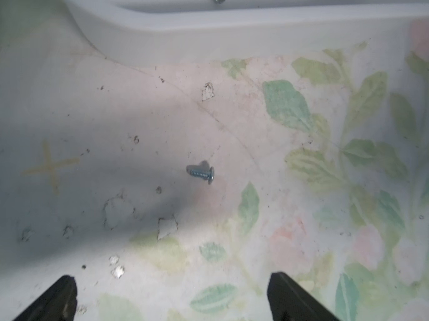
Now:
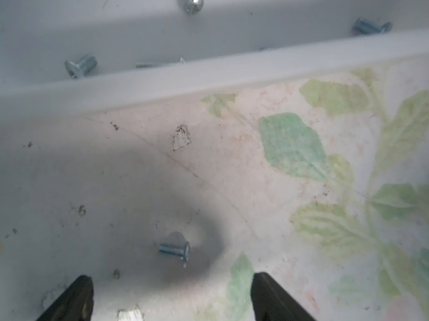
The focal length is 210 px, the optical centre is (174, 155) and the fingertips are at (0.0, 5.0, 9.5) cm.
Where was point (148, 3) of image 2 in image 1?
out of view
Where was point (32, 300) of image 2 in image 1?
[97, 205]
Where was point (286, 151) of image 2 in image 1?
[282, 108]
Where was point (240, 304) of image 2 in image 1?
[248, 221]
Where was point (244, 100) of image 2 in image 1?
[252, 68]
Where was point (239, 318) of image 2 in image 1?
[246, 232]
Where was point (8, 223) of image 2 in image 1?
[83, 144]
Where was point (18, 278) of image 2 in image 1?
[88, 187]
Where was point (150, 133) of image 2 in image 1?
[186, 87]
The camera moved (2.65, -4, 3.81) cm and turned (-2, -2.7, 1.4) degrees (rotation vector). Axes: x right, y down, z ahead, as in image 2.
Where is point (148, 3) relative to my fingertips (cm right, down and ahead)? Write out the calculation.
Match in image 1: out of view, so can't triangulate
Depth ≈ 10.2 cm
Right of the camera ≈ -1.3 cm
Down from the camera ≈ -6.9 cm
Offset = (right, down, depth) - fingertips = (-1.3, -6.9, 10.2) - (0.0, 5.0, 9.5) = (-1.3, -11.9, 0.7) cm
Would closing now pinch that exact spot? no
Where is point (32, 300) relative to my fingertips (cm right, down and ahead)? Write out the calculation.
Match in image 1: (97, 205)
Lens distortion: small
Corrected for the turn = (97, 205) rotated by (2, 2.7, -1.4) degrees = (110, 198)
Disparity in y = 198 - 300 = -102 px
Pixels from centre = 198 - 155 = 43 px
Depth = (focal length * move down - pixels from centre * move ahead) / disparity = (210 * (-4) - 43 * 3.81) / (-102) = (-840 - 163.83) / (-102) = -1003.83 / (-102) = 9.8 cm
Right of the camera ≈ -6.7 cm
Down from the camera ≈ 6.3 cm
Offset = (right, down, depth) - fingertips = (-6.7, 6.3, 9.8) - (0.0, 5.0, 9.5) = (-6.7, 1.3, 0.3) cm
Would closing now pinch that exact spot? no
